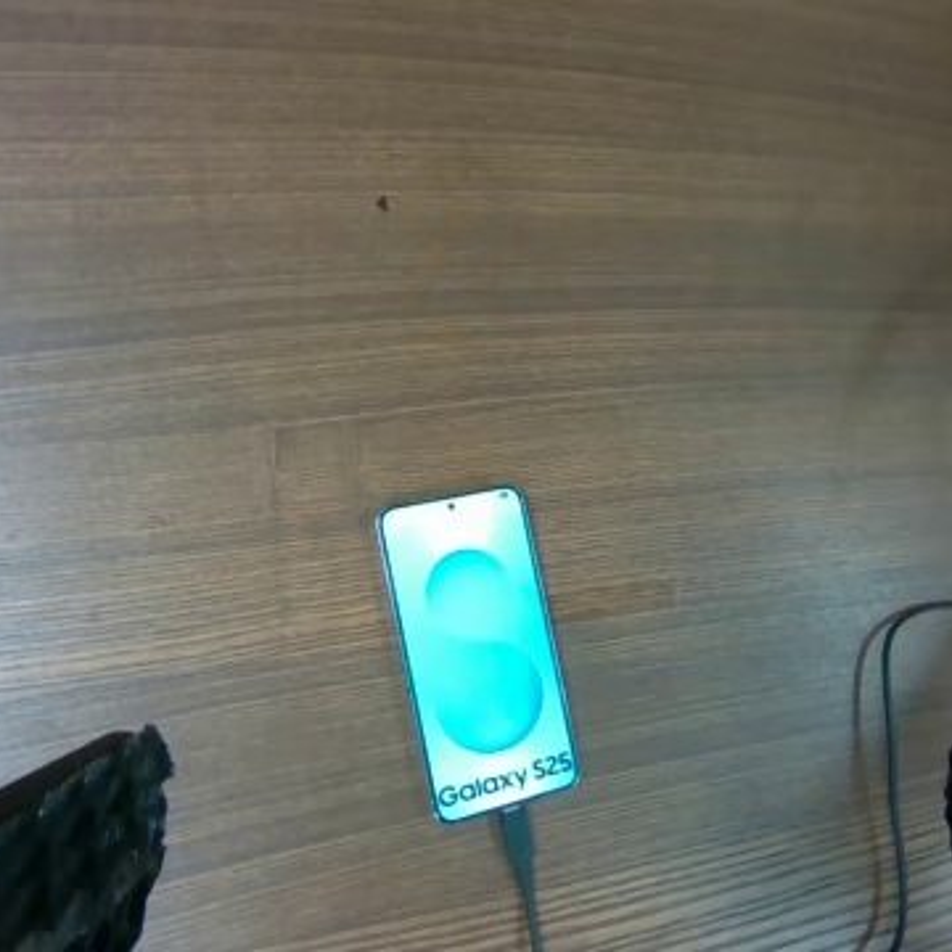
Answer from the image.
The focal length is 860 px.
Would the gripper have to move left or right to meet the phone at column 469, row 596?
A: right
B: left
B: left
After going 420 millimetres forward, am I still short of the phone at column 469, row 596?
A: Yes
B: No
B: No
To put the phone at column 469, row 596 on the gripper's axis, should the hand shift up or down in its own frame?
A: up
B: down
B: down
